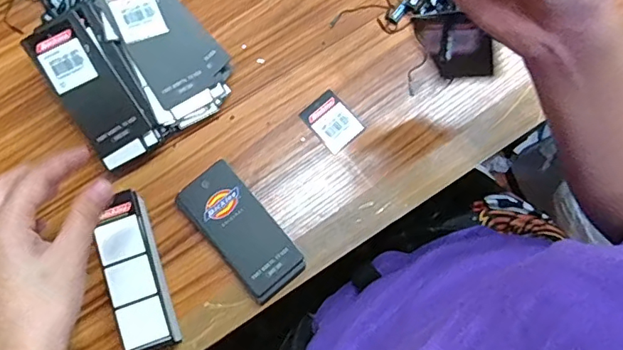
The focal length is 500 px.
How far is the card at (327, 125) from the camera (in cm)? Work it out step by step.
Endpoints: (313, 101), (350, 142)
Real span ~ 4.9 cm
Span in the image = sqrt((350 - 313)**2 + (142 - 101)**2) = 55 px
Distance = focal length * real span / span in the image = 500 * 4.9 / 55 = 44.5 cm
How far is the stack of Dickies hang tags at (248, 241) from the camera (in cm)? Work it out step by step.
Endpoints: (195, 178), (285, 285)
Real span ~ 11.6 cm
Span in the image = sqrt((285 - 195)**2 + (285 - 178)**2) = 140 px
Distance = focal length * real span / span in the image = 500 * 11.6 / 140 = 41.4 cm
